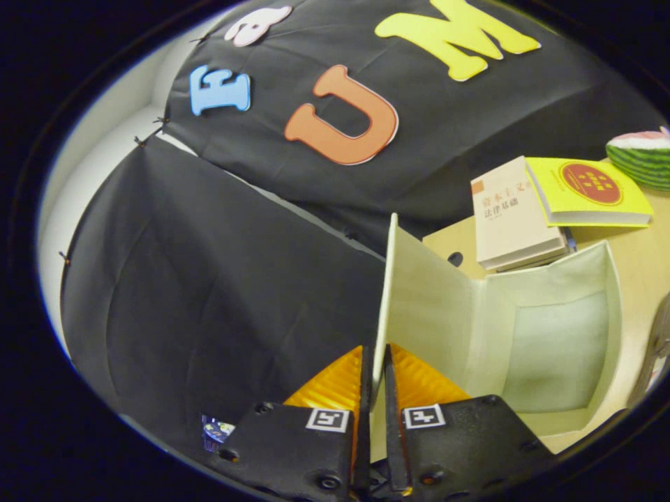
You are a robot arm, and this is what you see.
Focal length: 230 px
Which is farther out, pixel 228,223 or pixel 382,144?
pixel 228,223

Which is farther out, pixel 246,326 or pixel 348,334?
pixel 348,334

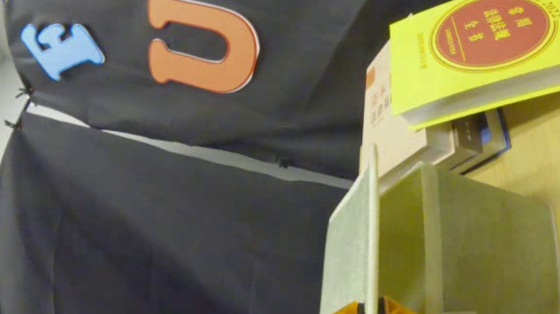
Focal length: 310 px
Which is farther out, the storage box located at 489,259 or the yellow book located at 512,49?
yellow book

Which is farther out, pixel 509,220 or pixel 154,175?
pixel 154,175

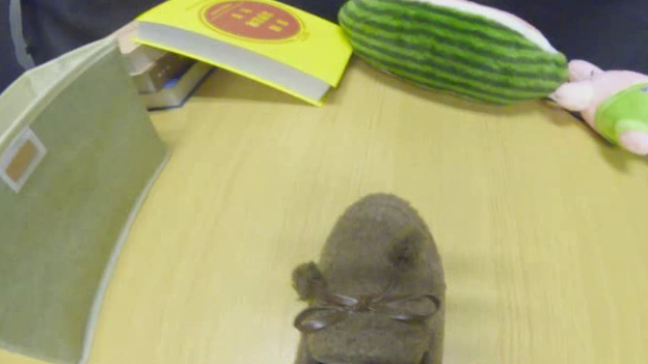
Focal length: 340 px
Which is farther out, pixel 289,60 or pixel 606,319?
pixel 289,60

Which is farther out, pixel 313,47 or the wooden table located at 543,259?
pixel 313,47

